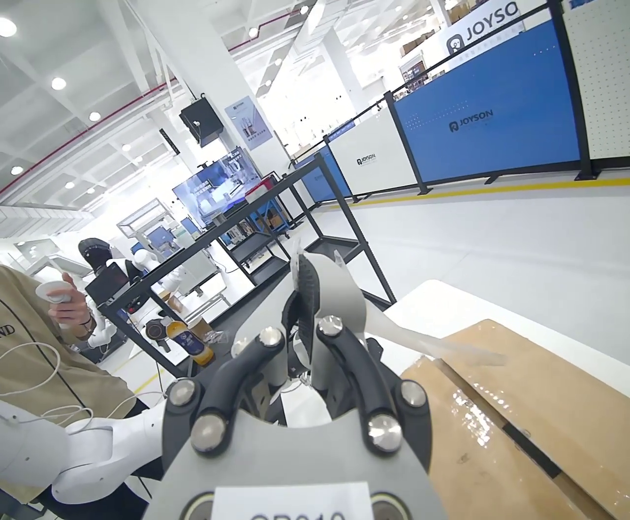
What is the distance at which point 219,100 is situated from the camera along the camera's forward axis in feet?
11.70

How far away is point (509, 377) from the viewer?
11.24 inches

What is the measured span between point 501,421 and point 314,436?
0.33 metres

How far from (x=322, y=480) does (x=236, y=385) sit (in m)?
0.03

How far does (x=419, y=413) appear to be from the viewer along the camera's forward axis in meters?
0.07

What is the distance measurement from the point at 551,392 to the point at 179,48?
16.277 ft

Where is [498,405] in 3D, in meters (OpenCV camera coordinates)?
(0.219, 0.170, 0.263)

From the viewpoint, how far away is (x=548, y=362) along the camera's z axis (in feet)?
0.92

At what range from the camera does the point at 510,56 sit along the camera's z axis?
4.536 ft

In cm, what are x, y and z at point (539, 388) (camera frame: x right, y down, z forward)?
(27.0, 15.1, 26.0)

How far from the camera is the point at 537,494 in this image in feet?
0.63

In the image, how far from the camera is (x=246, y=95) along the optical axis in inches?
143.34

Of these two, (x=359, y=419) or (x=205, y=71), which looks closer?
(x=359, y=419)

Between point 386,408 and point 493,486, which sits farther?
point 493,486

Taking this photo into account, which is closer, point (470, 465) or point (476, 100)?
point (470, 465)

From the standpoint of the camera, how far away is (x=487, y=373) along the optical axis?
302 mm

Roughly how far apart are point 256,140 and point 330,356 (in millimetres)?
4246

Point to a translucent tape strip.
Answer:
(433,344)
